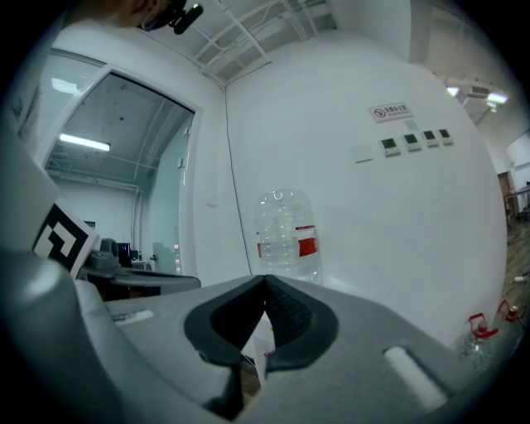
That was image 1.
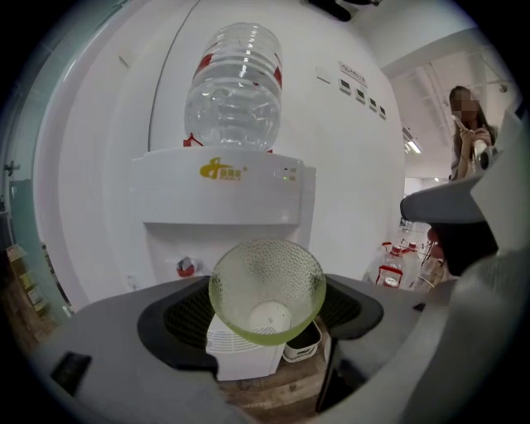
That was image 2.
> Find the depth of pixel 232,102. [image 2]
18.7 cm
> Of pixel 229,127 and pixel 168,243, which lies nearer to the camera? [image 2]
pixel 168,243
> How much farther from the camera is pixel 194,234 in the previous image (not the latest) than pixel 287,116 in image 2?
33.9 cm
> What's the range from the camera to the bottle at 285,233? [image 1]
42.7 cm
